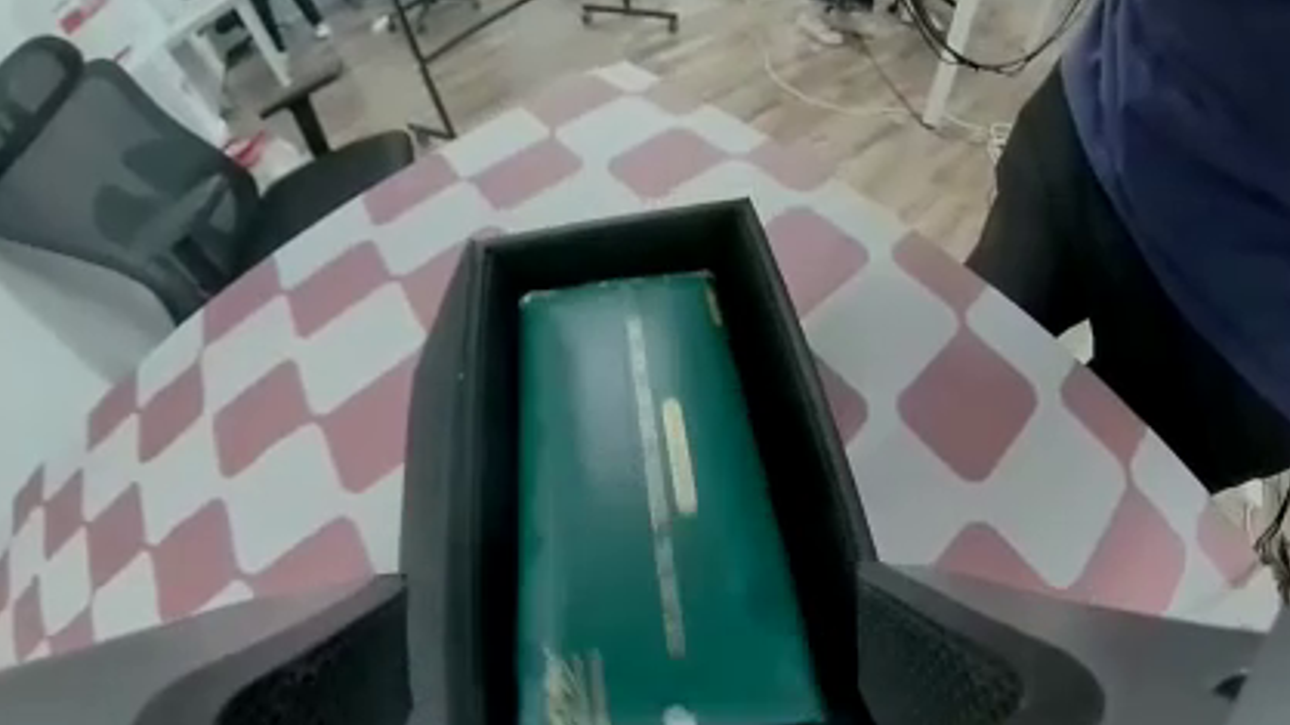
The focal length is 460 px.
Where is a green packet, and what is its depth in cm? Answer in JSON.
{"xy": [658, 606], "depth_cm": 11.4}
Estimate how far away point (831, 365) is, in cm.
24.6
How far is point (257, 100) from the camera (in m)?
2.29
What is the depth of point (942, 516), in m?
0.20
